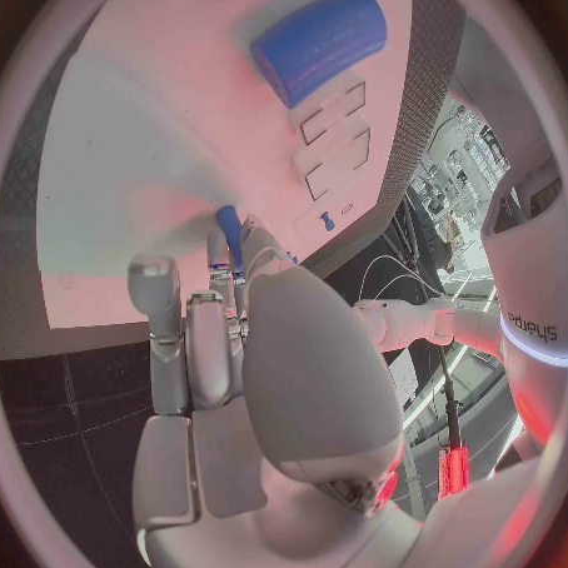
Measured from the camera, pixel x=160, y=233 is 4.2 inches away.
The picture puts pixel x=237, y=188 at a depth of 4.8 inches.
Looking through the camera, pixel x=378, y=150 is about 6.5 inches away.
